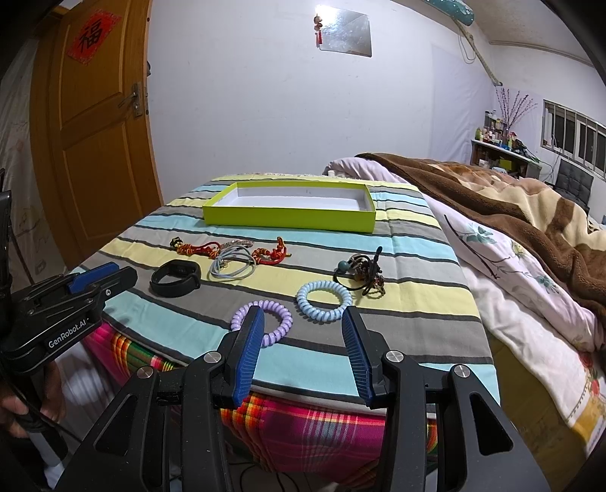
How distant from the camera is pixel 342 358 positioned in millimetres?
166

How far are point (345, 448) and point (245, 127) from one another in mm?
1506

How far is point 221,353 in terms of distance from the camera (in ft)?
0.26

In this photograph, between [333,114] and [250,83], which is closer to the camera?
[250,83]

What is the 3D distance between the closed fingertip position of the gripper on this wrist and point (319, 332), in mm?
70

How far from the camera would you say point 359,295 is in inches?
9.03

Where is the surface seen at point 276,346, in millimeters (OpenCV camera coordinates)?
(-20, 75, 178)

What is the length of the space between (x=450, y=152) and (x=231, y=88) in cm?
191.9

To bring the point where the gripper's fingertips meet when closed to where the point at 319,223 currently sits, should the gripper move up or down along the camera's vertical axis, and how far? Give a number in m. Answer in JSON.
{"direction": "up", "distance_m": 0.082}

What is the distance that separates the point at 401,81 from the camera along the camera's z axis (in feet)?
4.20

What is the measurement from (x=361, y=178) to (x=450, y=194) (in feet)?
1.03

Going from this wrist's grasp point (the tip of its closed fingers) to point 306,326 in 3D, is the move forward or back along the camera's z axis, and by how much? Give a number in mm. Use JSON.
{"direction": "forward", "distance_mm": 67}

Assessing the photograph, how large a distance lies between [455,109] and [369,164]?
1.71 m

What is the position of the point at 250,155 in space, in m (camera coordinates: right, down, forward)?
(-0.322, -0.622, 1.360)

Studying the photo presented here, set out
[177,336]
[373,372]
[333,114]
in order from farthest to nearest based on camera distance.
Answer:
[333,114] → [177,336] → [373,372]

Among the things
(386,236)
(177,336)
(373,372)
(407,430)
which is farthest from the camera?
(386,236)

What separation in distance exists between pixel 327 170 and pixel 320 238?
68.2cm

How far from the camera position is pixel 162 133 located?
111.6 cm

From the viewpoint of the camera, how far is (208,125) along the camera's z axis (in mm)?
1183

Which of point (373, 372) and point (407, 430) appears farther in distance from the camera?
point (373, 372)

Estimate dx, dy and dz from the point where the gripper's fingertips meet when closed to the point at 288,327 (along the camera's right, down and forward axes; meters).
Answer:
(-0.012, 0.025, 0.060)

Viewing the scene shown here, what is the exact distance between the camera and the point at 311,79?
1.18 metres

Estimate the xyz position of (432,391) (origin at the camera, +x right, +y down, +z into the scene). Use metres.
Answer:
(0.046, 0.048, 0.061)

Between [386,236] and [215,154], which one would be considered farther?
[215,154]

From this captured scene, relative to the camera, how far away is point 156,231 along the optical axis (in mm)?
366

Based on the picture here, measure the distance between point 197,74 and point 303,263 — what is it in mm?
1435

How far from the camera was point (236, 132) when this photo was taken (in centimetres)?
125.5
